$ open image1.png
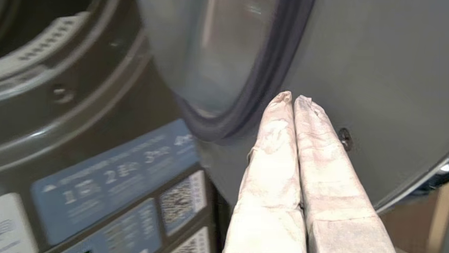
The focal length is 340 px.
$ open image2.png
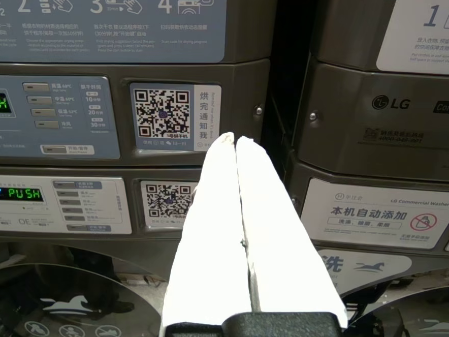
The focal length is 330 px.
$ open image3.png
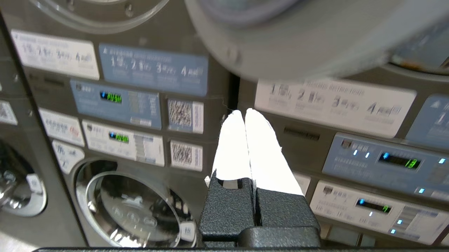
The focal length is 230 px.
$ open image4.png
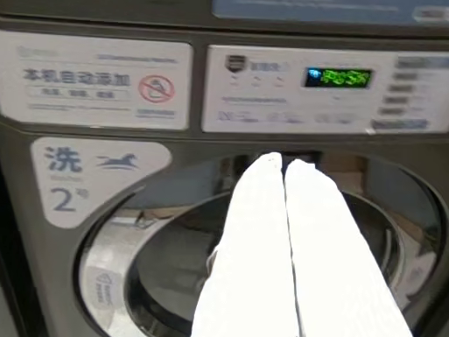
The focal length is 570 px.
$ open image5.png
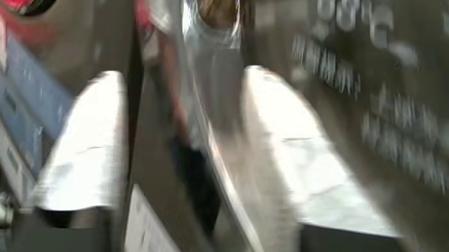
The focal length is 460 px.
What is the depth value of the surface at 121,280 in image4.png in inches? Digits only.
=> 31.9
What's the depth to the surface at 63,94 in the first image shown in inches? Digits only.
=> 17.9
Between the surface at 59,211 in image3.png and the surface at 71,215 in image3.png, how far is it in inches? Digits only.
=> 2.3
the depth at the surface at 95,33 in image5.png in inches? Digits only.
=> 19.2
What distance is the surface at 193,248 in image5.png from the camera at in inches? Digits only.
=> 14.8
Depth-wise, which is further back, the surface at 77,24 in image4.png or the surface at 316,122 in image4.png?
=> surface at 316,122 in image4.png
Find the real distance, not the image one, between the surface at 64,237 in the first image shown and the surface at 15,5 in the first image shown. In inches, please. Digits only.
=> 20.0
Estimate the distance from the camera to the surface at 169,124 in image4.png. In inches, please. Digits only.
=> 24.0
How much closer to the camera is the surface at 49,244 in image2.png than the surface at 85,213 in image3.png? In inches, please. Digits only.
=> 18.5
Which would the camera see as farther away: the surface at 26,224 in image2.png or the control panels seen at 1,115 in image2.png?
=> surface at 26,224 in image2.png
